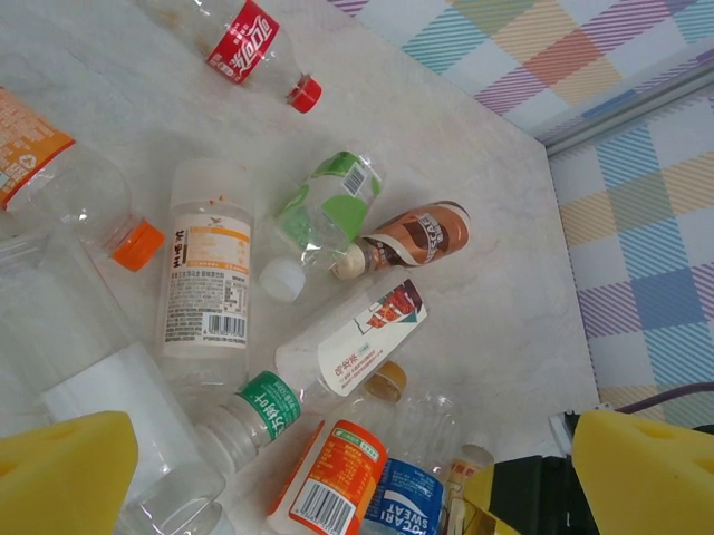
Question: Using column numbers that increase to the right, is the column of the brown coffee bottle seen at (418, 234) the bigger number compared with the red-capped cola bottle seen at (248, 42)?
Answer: Yes

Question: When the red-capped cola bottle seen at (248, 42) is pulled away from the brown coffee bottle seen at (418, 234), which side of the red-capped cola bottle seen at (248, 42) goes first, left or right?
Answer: Left

